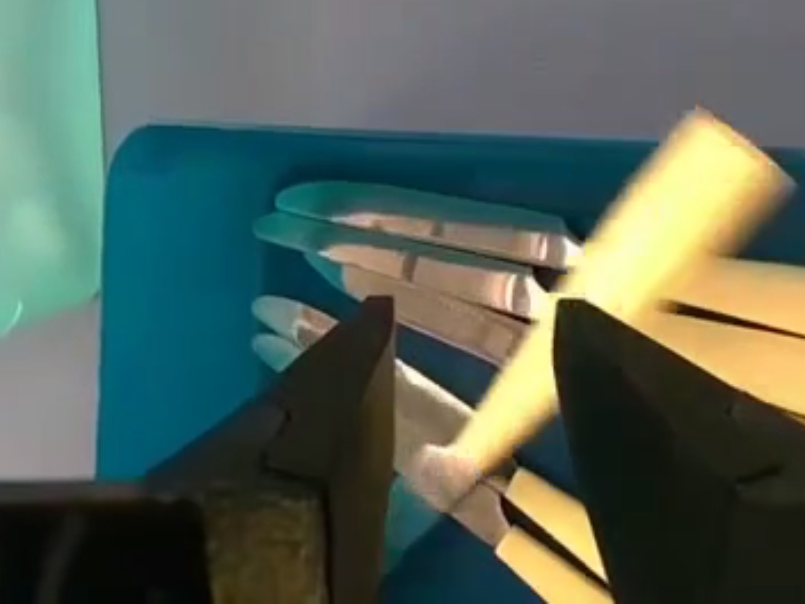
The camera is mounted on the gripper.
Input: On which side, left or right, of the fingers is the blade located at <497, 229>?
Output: Right
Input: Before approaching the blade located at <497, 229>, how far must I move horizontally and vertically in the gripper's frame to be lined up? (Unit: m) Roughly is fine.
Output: 0.02 m to the right, 0.03 m down
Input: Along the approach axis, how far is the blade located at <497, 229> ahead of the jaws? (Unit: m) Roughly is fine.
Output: Roughly 0.10 m
